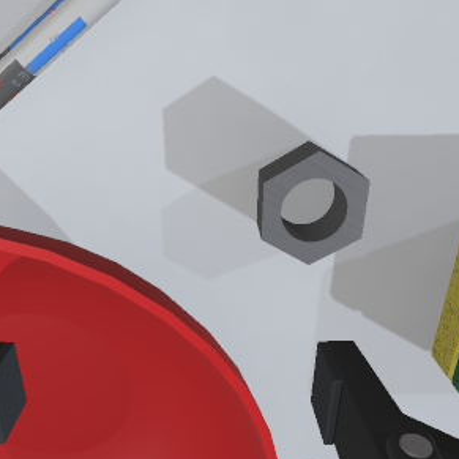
By how much should the gripper move forward to bring its tips level with the bowl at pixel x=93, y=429? A rough figure will do. around 7 cm
Which is the closer one to the gripper tips, the nut or the spot at pixel x=286, y=393? the nut
Estimate how far the bowl sits to the left or right of the gripper tips. A rough figure will do. left 4 cm
How far is the pen at x=27, y=57 beyond where the jaws currently end, along the gripper axis? A rough figure will do. around 6 cm
does the gripper need to shift left to line up with the pen at x=27, y=57
Write 1 for yes and 0 for no. 1
